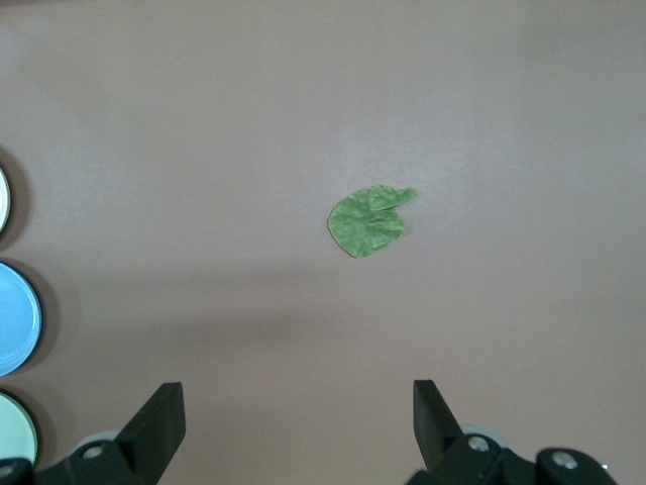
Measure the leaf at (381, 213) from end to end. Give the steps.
Real size ≈ 14.7 cm
Opposite edges: (335, 240), (416, 194)
Size in pixels = sqrt((416 - 335)^2 + (240 - 194)^2) = 93 px
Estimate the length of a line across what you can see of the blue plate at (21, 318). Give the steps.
Real size ≈ 14.6 cm
Opposite edges: (20, 275), (20, 365)
Size in pixels = 365 - 275 = 90 px
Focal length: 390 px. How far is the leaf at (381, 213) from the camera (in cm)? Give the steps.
Distance from the camera = focal length * real size / size in pixels = 390 * 14.7 / 93 = 61.6 cm
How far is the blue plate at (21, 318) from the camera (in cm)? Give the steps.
Distance from the camera = focal length * real size / size in pixels = 390 * 14.6 / 90 = 63.3 cm
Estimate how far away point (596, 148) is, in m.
0.607
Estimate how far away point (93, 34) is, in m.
0.609
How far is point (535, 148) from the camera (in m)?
0.609
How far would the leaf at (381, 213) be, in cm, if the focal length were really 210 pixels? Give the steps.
Distance from the camera = focal length * real size / size in pixels = 210 * 14.7 / 93 = 33.2 cm
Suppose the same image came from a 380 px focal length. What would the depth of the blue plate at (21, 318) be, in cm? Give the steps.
Distance from the camera = focal length * real size / size in pixels = 380 * 14.6 / 90 = 61.6 cm
